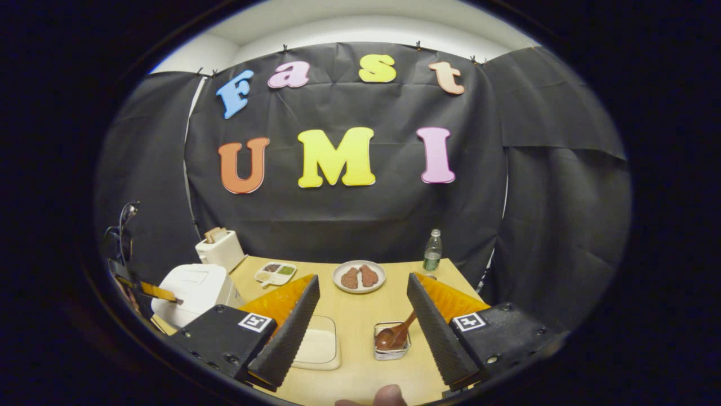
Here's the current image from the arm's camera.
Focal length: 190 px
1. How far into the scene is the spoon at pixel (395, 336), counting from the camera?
approximately 27.8 cm
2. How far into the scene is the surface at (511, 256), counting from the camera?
approximately 69.7 cm
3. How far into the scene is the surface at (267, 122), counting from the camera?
approximately 72.2 cm
